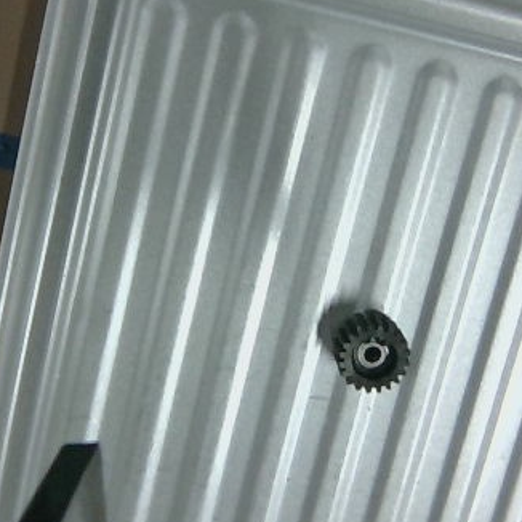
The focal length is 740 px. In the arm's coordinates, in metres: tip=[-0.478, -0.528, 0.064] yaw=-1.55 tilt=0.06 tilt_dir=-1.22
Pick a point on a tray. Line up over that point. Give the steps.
Tray: at (295, 119)
Spot straight below the gripper: (296, 355)
Error right in the image ≈ 0.000 m
Error up in the image ≈ 0.072 m
Image right, in the arm's axes = (cos(yaw), sin(yaw)) = (cos(-1.55), sin(-1.55)) = (0.021, -1.000)
Image up, in the arm's axes = (-sin(yaw), cos(yaw)) = (1.000, 0.021)
Move = error right · image right + error up · image up = 0.000 · (0.021, -1.000) + 0.072 · (1.000, 0.021) = (0.072, 0.002) m
Target = tip + move = (-0.478, -0.528) + (0.072, 0.002) = (-0.406, -0.526) m
Distance to move = √(0.072² + 0.002²) = 0.072 m
Lined up already (within 0.02 m)? 0.072 ≥ 0.02, so no
